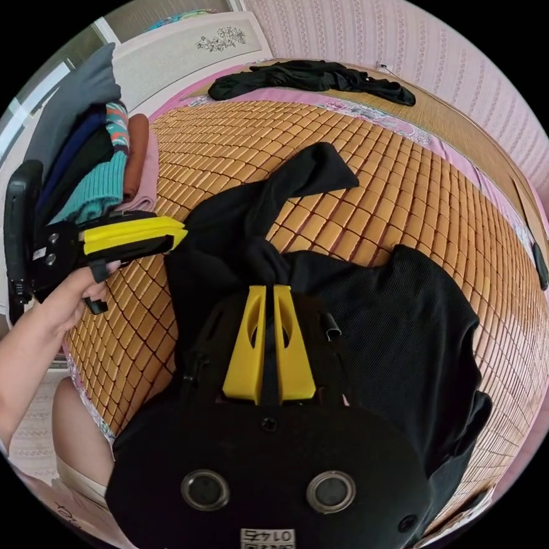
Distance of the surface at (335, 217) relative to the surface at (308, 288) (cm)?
approx. 11.1cm
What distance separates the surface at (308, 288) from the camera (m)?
approx. 0.195m
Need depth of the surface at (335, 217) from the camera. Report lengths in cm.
approx. 23.0cm
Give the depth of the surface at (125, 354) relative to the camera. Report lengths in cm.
approx. 20.5cm
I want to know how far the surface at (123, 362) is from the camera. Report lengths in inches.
approx. 7.9in
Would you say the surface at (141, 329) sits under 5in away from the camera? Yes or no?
no
